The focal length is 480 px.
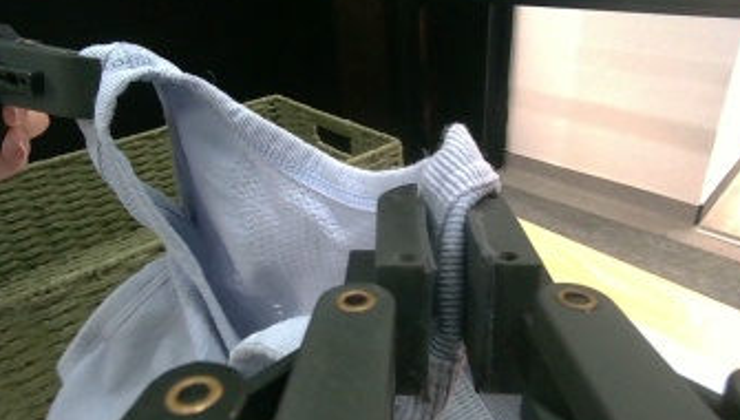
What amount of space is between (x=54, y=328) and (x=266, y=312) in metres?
0.24

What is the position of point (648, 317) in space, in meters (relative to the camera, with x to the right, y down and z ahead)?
(0.254, 0.098, 0.427)

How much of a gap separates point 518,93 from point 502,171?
329 mm

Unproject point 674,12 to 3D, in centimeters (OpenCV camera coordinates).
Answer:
(57.9, -37.5, 86.8)

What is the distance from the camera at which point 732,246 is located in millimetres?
1445

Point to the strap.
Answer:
(456, 166)

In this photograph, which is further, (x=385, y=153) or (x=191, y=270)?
(x=385, y=153)

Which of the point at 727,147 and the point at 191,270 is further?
the point at 727,147

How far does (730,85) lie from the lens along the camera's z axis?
4.324ft

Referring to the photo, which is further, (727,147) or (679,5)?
(727,147)

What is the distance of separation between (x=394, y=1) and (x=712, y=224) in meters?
1.26

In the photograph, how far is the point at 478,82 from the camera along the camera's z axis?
4.726 feet

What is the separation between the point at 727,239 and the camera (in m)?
1.46

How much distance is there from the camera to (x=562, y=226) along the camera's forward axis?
1.63 meters

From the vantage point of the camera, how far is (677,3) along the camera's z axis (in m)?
0.86

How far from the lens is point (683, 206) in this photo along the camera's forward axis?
153.9cm

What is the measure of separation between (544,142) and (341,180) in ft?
5.98

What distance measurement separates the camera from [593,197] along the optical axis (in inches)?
68.15
